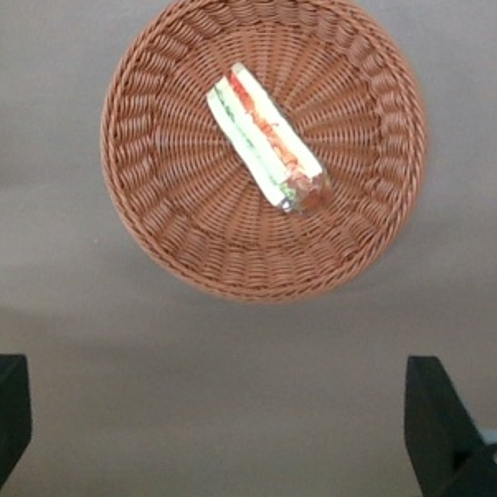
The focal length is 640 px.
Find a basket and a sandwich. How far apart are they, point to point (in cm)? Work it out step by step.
Basket: at (151, 212), depth: about 60.9 cm
Sandwich: at (268, 137), depth: about 54.7 cm
Difference in the image plane: about 13.1 cm
Depth difference = 60.9 - 54.7 = 6.2 cm
Total distance = sqrt(difference in the image plane^2 + depth difference^2) = sqrt(13.1^2 + 6.2^2) = 14.5 cm
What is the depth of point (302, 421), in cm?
66.1
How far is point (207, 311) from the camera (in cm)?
65.3
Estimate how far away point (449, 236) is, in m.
0.632
